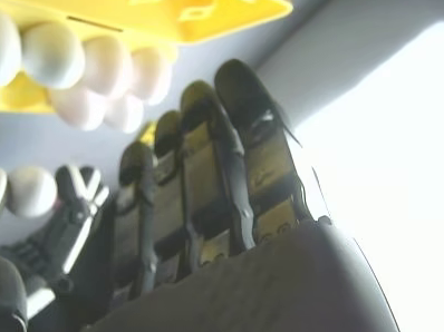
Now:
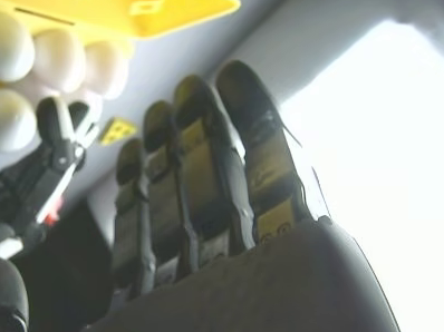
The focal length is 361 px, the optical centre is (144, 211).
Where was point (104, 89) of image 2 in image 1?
[147, 95]
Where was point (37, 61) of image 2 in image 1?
[86, 70]
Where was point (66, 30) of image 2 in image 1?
[114, 37]
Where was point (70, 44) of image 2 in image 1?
[118, 51]
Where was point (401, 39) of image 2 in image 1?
out of view
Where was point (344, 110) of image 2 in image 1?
[392, 115]
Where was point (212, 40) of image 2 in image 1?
[253, 43]
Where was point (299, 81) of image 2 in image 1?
[344, 84]
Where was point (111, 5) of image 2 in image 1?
[158, 11]
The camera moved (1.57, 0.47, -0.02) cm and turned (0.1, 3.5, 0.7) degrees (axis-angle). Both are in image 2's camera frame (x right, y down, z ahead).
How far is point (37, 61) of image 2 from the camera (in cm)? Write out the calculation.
Match in image 1: (86, 70)
Lens distortion: small
Corrected for the turn = (86, 70) rotated by (-0.1, -3.5, -0.7) degrees = (61, 70)
Parallax in x = 61 - 37 = 24 px
Pixels from centre = 61 - 144 = -83 px
Depth = (focal length · move right - pixels from centre · move ahead) / parallax = (361 · 1.57 - (-83) · (-0.02)) / 24 = (566.77 - 1.66) / 24 = 565.11 / 24 = 23.5 cm
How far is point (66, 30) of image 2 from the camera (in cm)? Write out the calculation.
Match in image 1: (114, 37)
Lens distortion: small
Corrected for the turn = (114, 37) rotated by (-0.1, -3.5, -0.7) degrees = (90, 37)
Parallax in x = 90 - 66 = 24 px
Pixels from centre = 90 - 144 = -54 px
Depth = (focal length · move right - pixels from centre · move ahead) / parallax = (361 · 1.57 - (-54) · (-0.02)) / 24 = (566.77 - 1.08) / 24 = 565.69 / 24 = 23.6 cm
